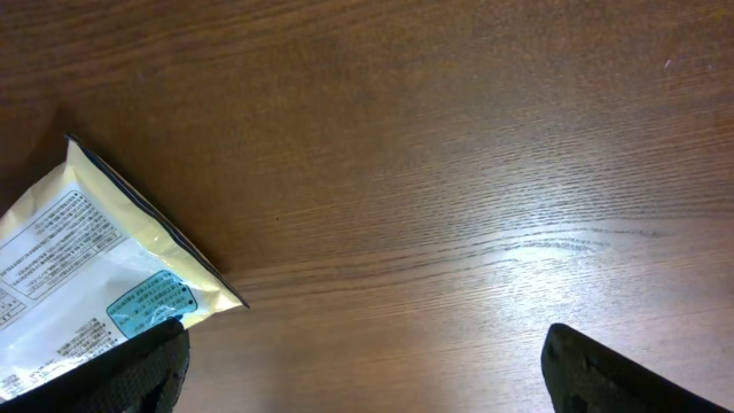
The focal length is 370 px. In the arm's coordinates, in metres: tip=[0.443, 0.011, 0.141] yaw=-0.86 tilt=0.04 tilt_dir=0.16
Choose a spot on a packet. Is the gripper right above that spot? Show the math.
Packet: pixel (106, 273)
Going straight down, the gripper lands at: (359, 170)
Gap right in the image ≈ -0.156 m
Gap up in the image ≈ -0.058 m
Image right, in the arm's axes = (cos(yaw), sin(yaw)) = (cos(-0.86), sin(-0.86)) = (0.652, -0.758)
Image up, in the arm's axes = (-sin(yaw), cos(yaw)) = (0.758, 0.652)
Move = gap right × image right + gap up × image up = -0.156 × (0.652, -0.758) + (-0.058) × (0.758, 0.652) = (-0.146, 0.080) m
Goal = tip + move = (0.443, 0.011) + (-0.146, 0.080) = (0.297, 0.091) m
Length of the move = √((-0.146)² + 0.080²) = 0.166 m
Lined up (within 0.02 m)? 0.166 ≥ 0.02, so no
